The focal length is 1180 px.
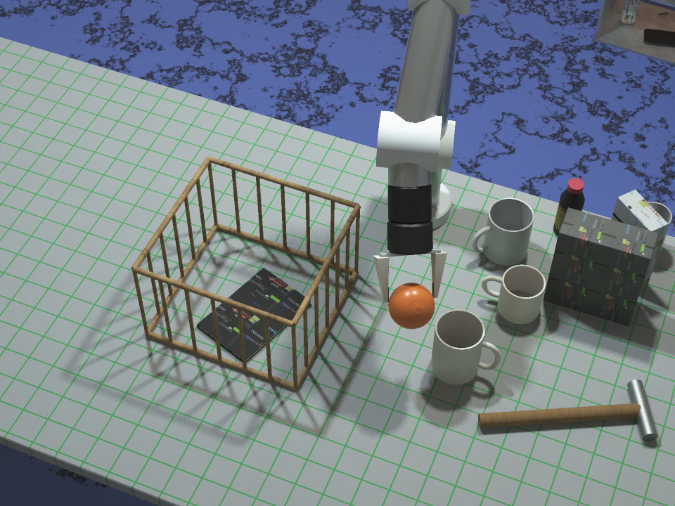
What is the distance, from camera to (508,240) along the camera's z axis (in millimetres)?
2228

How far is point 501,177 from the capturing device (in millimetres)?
3553

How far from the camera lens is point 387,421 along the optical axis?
2.062 metres

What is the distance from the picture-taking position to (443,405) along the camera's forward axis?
2.083m

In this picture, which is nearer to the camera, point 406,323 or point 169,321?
point 406,323

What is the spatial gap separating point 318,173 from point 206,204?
24.1 centimetres

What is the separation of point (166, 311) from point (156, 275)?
97mm

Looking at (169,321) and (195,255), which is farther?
(195,255)

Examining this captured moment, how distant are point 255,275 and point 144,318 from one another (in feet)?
0.790

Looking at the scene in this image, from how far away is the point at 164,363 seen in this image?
2.136 m

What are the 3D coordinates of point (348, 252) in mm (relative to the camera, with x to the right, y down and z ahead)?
(20, -1, 2145)

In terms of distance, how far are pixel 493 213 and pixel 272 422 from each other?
1.954 feet

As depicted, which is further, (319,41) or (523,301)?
(319,41)

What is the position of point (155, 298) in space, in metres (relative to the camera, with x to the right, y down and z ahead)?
(-0.331, 0.083, 2.154)

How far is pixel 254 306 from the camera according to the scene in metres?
2.207

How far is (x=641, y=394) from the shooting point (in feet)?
6.790

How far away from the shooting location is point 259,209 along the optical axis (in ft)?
7.334
